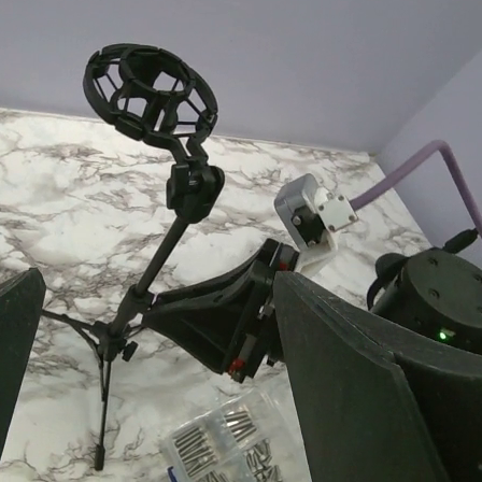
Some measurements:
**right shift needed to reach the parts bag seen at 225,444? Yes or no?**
Yes.

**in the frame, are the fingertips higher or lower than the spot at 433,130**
In the frame, the fingertips appear lower than the spot at 433,130.

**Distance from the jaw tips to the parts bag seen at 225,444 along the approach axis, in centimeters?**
Around 3.3 cm to go.

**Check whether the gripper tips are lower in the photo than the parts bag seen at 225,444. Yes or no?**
No.

